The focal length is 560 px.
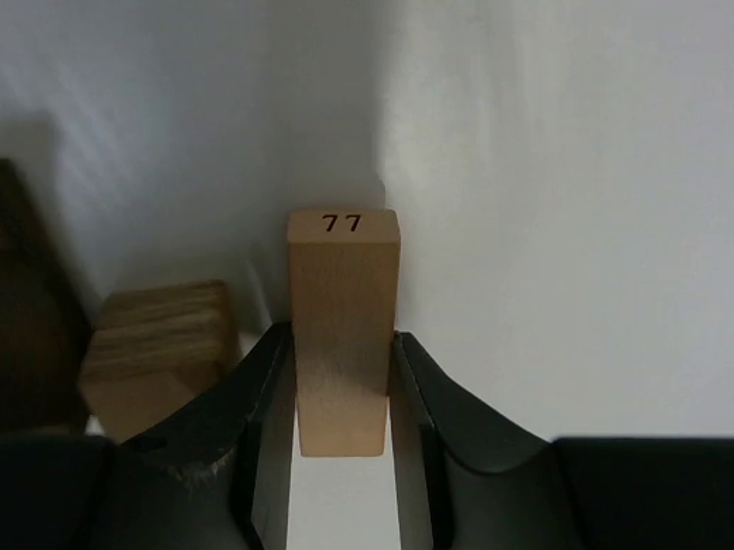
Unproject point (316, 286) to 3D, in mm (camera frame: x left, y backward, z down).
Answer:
(11, -121, 3)

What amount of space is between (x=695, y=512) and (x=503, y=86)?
0.342 ft

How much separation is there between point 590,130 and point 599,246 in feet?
0.116

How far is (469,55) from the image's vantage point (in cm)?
11.5

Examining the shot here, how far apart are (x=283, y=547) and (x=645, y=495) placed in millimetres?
96

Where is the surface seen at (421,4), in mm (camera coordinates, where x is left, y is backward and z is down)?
(-11, -107, -53)

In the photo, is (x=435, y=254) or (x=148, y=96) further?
(x=435, y=254)

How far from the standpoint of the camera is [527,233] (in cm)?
14.5

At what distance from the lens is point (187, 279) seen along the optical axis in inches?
5.33

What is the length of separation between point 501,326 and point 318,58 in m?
0.093

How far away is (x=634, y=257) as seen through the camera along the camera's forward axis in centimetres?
15.7

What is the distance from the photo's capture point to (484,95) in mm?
121

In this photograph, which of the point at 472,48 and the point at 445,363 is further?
the point at 445,363

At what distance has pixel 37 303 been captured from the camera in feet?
0.381

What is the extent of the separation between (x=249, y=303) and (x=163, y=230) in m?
0.029

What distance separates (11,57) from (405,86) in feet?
0.250

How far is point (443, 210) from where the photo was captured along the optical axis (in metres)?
0.137

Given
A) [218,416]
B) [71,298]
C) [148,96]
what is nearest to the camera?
[218,416]

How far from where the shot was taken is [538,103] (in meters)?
0.124

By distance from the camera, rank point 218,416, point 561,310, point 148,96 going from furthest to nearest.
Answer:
point 561,310 > point 148,96 > point 218,416

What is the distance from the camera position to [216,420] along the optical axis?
0.085m

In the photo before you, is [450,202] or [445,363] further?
[445,363]

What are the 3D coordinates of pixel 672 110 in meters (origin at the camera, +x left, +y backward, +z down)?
(-0.072, -0.131, -0.039)
